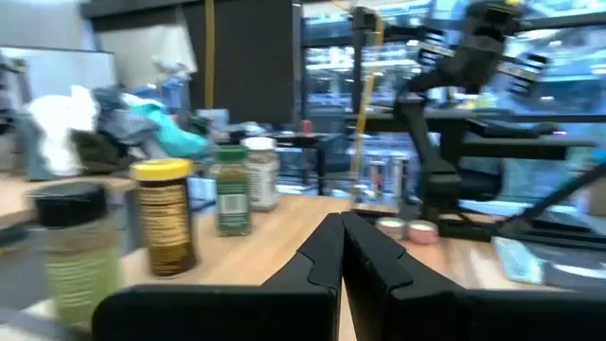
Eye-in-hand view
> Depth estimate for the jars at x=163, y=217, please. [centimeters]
27.6 centimeters
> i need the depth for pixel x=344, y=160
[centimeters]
295.8 centimeters
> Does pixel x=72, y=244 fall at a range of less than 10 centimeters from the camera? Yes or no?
No
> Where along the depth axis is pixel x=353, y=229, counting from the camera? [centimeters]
8.6 centimeters
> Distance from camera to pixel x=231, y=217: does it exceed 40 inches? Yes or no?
No
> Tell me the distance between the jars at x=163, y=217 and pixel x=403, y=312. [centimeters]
26.9 centimeters
